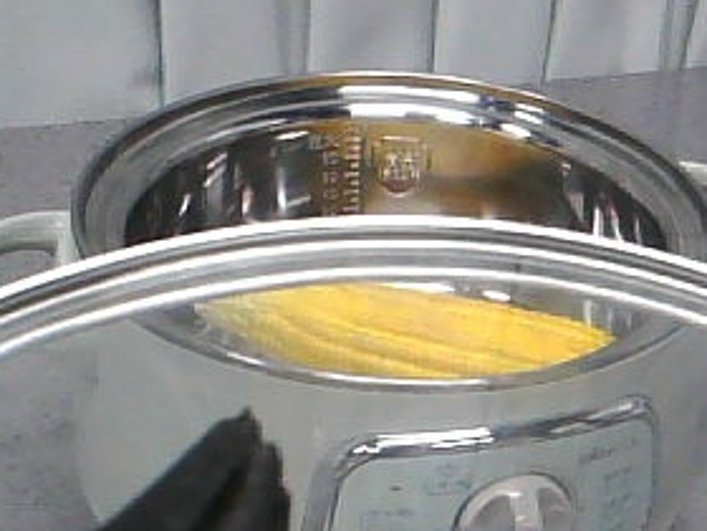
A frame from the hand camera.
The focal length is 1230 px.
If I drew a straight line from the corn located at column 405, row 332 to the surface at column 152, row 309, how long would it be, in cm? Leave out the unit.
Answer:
29.8
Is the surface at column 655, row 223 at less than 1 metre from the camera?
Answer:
yes
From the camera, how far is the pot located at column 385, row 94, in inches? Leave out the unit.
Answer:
22.1
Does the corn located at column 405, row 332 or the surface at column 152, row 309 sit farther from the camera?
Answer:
corn located at column 405, row 332
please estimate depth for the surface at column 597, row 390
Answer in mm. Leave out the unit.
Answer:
385
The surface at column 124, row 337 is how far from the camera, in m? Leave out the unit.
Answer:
0.412
